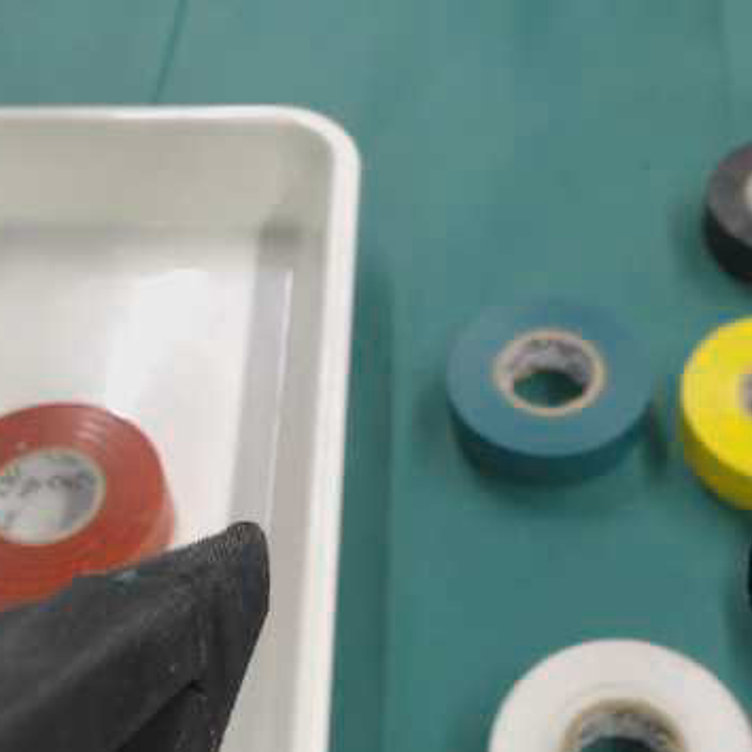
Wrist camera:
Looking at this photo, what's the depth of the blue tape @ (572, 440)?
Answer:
About 450 mm.
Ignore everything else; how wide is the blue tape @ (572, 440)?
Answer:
The blue tape @ (572, 440): about 68 mm.
